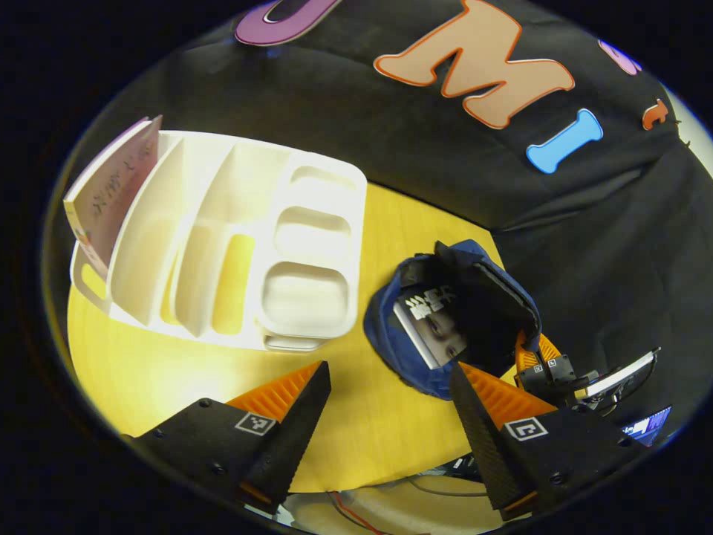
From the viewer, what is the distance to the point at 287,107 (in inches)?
13.81

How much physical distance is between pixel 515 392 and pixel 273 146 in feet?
1.17

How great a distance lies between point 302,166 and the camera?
0.865ft

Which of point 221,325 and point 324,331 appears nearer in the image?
point 324,331

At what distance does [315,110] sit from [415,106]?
0.19 m

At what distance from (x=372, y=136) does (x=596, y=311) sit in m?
1.00

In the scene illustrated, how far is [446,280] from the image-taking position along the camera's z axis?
470 millimetres

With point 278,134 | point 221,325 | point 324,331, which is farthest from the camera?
point 278,134

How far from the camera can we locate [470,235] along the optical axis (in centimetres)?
71.3

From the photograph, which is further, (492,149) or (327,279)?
(492,149)

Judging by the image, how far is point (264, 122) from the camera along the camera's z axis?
384mm

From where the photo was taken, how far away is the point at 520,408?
0.07m

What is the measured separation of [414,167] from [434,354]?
0.47 meters

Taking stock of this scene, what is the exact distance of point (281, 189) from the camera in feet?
0.80

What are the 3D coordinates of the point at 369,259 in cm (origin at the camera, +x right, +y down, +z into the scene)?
(2.6, -1.8, 49.0)

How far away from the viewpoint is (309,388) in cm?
10.9

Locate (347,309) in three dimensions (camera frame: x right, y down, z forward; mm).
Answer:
(-10, 48, 238)

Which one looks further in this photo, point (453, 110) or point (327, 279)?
point (453, 110)

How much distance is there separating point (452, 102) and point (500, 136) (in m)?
0.15

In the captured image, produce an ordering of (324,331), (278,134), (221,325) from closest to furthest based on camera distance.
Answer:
1. (324,331)
2. (221,325)
3. (278,134)

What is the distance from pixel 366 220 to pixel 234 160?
33.9 cm

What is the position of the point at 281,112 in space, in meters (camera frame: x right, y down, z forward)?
(-0.167, -0.345, 0.362)

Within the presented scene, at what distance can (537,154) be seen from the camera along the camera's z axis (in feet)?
1.29
